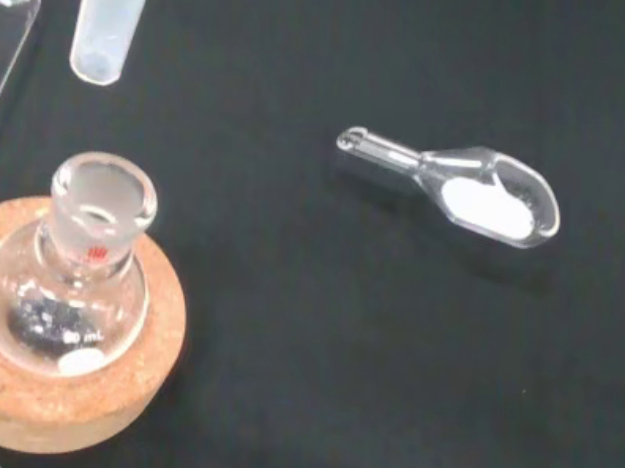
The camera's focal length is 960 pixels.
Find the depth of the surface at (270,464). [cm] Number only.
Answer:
33.2
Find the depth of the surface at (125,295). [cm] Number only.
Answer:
29.2
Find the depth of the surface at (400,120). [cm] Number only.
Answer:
44.1
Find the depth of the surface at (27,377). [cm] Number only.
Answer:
28.3
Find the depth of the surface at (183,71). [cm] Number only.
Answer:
40.5
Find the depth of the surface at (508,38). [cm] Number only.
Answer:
50.3
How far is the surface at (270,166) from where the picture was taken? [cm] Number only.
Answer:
39.8
